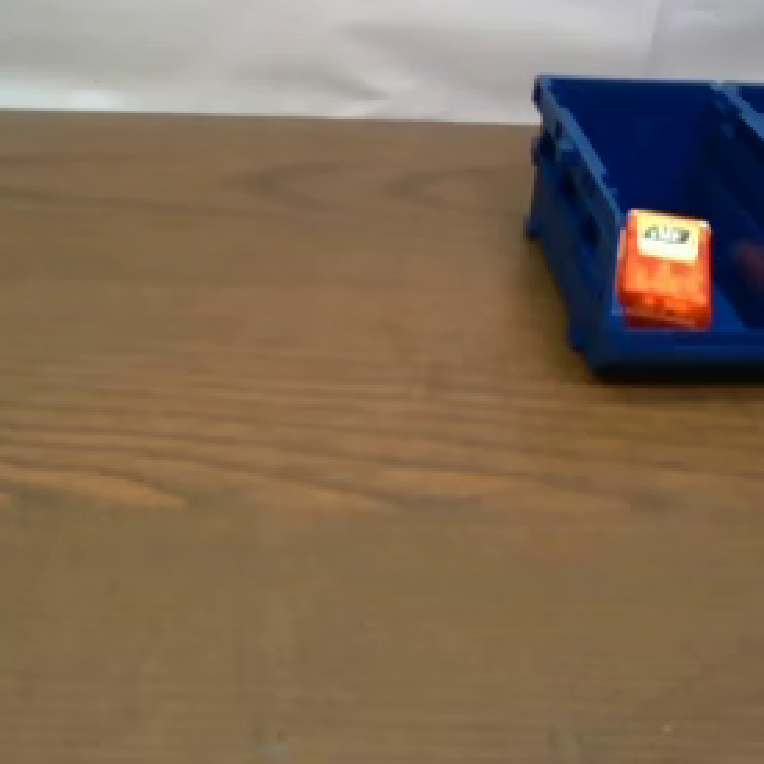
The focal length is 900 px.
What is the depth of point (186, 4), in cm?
57.9
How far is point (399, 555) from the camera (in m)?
0.31
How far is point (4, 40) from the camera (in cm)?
59.5
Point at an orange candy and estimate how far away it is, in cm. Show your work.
Pixel: (662, 242)
Endpoints: (619, 265), (710, 272)
Span in the image = √((710 - 619)² + (272 - 265)²) = 91 px
True span ≈ 3.9 cm
Depth = focal length × true span / span in the image = 900 × 3.9 / 91 = 38.6 cm
